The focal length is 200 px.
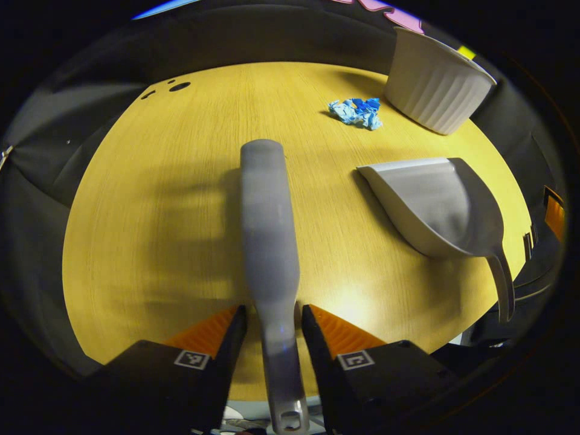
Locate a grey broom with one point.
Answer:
(266, 211)

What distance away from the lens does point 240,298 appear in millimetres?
143

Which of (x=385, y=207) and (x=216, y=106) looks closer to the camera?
(x=385, y=207)

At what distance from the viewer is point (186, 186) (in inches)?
7.25

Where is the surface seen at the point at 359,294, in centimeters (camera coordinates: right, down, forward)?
(6.2, 7.6, 15.1)

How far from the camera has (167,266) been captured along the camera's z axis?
0.482 ft

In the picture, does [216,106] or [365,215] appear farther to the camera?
[216,106]

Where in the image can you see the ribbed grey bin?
(435,84)

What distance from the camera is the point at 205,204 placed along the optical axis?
17.7 centimetres

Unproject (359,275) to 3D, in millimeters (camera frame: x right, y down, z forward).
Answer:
(63, 58, 158)

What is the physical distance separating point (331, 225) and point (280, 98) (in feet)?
0.854

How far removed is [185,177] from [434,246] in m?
0.276

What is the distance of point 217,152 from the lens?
0.207 m

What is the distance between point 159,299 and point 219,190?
13.7 centimetres

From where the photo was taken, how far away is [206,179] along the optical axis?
7.46 inches

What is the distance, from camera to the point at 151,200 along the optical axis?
174 millimetres

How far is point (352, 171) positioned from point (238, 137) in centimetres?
14.6

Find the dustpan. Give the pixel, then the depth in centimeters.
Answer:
[432,205], 18.9 centimeters

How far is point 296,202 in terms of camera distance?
0.185 meters

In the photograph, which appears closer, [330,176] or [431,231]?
[431,231]
